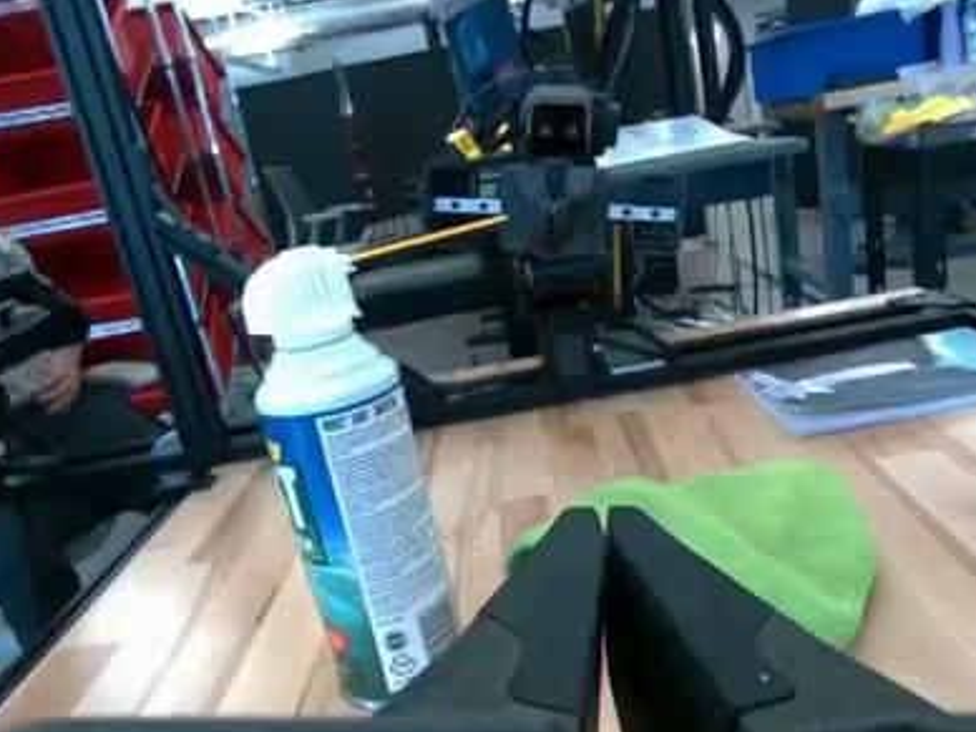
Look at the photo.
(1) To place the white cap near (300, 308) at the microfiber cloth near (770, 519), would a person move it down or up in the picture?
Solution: Down
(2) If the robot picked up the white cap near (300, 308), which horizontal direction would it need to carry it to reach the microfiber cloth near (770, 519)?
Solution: Right
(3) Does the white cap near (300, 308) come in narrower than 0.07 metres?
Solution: Yes
